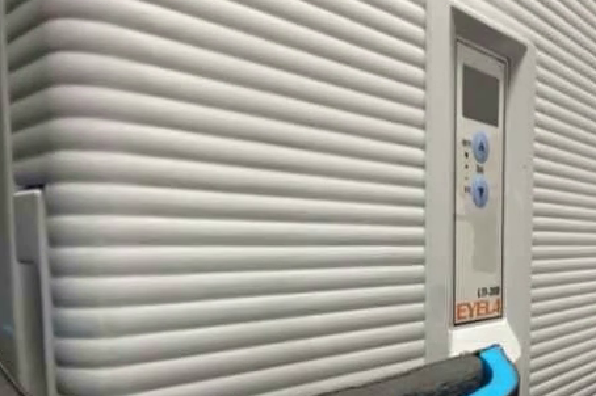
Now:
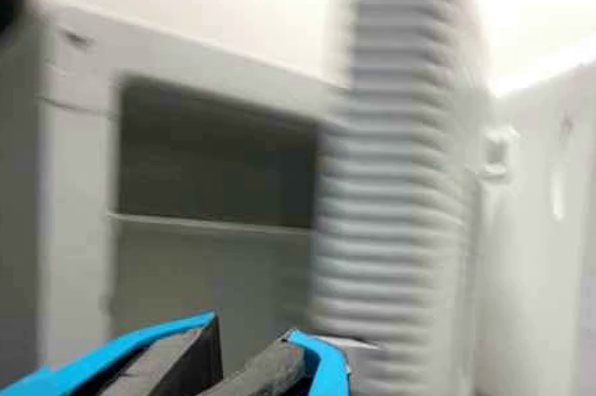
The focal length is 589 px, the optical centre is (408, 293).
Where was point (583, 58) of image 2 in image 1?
out of view
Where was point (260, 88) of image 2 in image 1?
out of view
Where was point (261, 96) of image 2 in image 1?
out of view
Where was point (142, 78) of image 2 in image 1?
out of view
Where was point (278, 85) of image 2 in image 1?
out of view
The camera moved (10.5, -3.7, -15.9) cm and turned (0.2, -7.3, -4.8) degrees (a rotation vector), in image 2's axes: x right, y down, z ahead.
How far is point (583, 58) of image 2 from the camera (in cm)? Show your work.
Same point in image 1: out of view, so can't triangulate
Depth ≈ 44.1 cm
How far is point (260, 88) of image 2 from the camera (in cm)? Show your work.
Same point in image 1: out of view, so can't triangulate
Depth ≈ 34.2 cm
